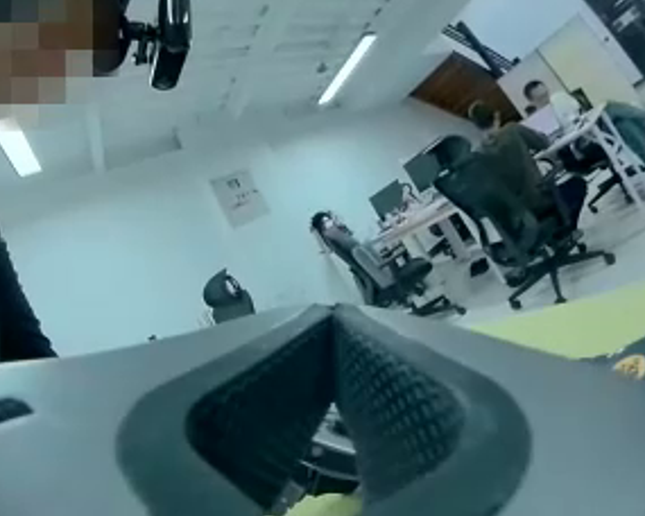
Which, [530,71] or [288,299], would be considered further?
[530,71]

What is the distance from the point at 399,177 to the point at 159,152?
3208 mm

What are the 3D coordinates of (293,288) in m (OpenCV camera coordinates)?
(-0.314, 0.332, 3.780)

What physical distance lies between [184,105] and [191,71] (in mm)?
570

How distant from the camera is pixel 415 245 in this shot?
4.400m

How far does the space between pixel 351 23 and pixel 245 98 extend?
1.505m

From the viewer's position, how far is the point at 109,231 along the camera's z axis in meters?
3.113

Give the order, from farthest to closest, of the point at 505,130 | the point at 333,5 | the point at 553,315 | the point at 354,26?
the point at 354,26
the point at 333,5
the point at 505,130
the point at 553,315

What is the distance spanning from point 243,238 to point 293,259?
1.937 ft

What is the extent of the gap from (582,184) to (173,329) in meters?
3.505

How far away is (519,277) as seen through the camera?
2.322 m

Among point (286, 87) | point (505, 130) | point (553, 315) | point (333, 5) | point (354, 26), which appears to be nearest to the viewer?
point (553, 315)

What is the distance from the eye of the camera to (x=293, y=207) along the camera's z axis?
3.967 meters

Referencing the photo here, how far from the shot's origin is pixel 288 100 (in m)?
4.315

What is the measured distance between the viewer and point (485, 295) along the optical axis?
8.630 ft

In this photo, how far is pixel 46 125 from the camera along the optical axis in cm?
231.6

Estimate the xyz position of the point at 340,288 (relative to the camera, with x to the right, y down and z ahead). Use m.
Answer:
(0.204, 0.350, 3.996)

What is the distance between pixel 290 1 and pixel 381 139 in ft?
9.580

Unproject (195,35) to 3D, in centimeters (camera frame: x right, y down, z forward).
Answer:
(-107.6, -175.4, 227.4)

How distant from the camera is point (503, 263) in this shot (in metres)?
1.947

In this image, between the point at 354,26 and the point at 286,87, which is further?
the point at 286,87

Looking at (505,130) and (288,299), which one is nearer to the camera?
(505,130)

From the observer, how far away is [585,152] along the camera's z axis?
6.958 feet
